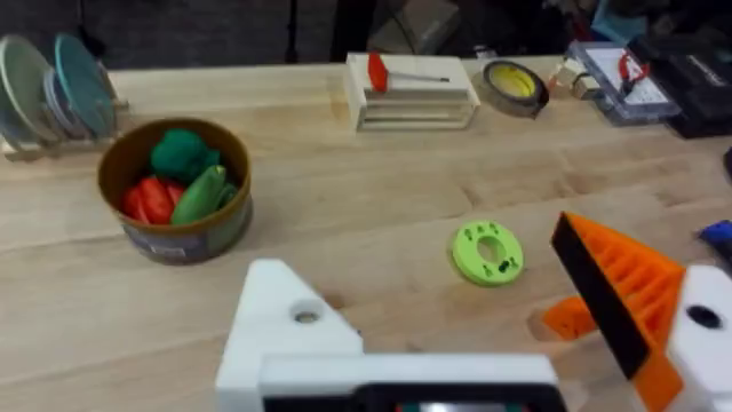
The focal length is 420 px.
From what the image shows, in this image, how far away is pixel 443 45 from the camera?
2.272 metres

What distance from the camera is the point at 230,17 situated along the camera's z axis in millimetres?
2091

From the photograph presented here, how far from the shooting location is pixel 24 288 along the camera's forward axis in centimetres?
41.2

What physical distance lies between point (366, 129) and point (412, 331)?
0.982ft

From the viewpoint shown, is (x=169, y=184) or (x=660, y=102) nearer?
(x=169, y=184)

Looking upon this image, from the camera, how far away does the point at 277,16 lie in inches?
85.02

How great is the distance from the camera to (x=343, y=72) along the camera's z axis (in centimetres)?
67.4

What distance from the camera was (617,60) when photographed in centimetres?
78.3

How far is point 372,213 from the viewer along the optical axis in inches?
21.18

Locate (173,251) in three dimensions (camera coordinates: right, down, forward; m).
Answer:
(-0.189, 0.041, 0.416)

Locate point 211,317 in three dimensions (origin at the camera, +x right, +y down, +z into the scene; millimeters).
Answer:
(-157, 111, 430)

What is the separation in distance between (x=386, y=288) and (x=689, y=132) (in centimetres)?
65.1

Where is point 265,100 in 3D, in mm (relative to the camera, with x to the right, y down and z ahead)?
(-142, -162, 612)

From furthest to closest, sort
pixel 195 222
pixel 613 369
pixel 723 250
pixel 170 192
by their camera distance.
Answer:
pixel 723 250 > pixel 613 369 > pixel 170 192 > pixel 195 222

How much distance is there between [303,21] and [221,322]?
2042 millimetres

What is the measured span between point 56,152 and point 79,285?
180 mm

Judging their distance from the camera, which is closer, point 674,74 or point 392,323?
point 392,323

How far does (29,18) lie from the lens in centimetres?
184.5

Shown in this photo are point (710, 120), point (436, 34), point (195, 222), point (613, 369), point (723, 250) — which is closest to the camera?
point (195, 222)

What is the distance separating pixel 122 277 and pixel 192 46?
5.877ft

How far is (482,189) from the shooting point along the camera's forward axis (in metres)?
0.595

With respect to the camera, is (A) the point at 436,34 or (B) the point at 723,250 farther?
(A) the point at 436,34

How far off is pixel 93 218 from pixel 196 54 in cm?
167.6
